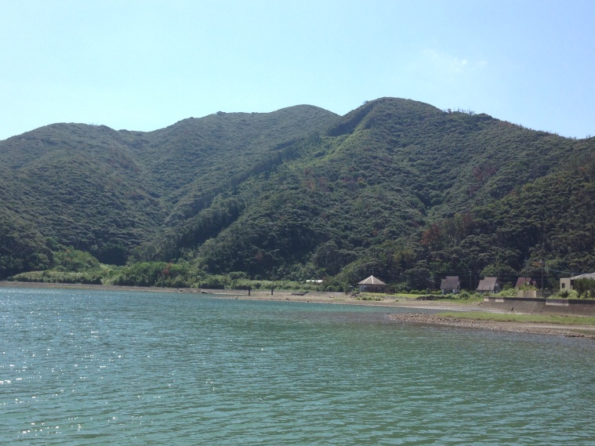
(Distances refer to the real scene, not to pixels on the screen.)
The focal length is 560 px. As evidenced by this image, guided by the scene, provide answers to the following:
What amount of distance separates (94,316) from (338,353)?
26159mm

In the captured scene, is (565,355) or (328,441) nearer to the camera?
(328,441)

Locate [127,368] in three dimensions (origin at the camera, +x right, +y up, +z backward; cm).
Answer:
(-666, -568, -2175)

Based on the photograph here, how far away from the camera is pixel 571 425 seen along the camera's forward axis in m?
15.9

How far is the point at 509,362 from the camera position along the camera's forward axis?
26963 mm

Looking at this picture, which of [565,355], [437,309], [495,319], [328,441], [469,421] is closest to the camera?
[328,441]

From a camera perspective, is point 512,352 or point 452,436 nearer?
point 452,436

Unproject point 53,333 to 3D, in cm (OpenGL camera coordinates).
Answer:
(-1434, -651, -3244)

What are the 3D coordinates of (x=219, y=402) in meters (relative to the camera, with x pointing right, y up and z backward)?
(-2.34, -5.34, -16.68)

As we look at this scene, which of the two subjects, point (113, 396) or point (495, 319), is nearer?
point (113, 396)

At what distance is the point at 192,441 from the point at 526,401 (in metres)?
11.5

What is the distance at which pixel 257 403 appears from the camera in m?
16.8

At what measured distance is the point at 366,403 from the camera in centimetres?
1749

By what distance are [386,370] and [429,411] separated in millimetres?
6957

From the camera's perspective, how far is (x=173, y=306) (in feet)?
210

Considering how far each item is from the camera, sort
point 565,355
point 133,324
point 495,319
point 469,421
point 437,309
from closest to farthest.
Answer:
point 469,421 < point 565,355 < point 133,324 < point 495,319 < point 437,309

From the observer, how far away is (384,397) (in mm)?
18406

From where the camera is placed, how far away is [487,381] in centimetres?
2199

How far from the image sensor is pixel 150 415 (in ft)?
48.8

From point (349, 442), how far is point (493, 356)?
17.9 meters

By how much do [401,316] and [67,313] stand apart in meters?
30.8

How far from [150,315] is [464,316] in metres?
29.4

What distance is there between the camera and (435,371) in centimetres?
2369
